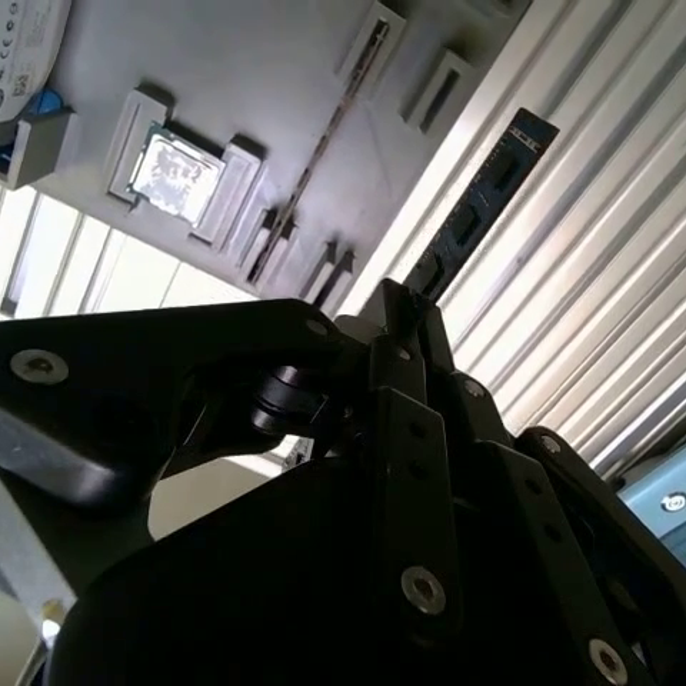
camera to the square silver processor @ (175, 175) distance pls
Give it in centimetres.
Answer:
26.9
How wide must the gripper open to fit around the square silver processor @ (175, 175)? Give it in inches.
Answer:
1.5
